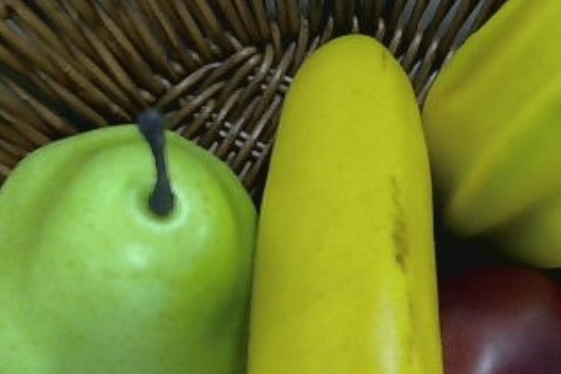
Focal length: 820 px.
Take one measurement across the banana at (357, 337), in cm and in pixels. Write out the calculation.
Actual size ≈ 3.7 cm
Edge pixels: (249, 348), (438, 330)
Size in the image = √((438 − 249)² + (348 − 330)²) = 190 px
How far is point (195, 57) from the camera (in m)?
0.231
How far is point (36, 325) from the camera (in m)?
0.160
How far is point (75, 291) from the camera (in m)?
0.152
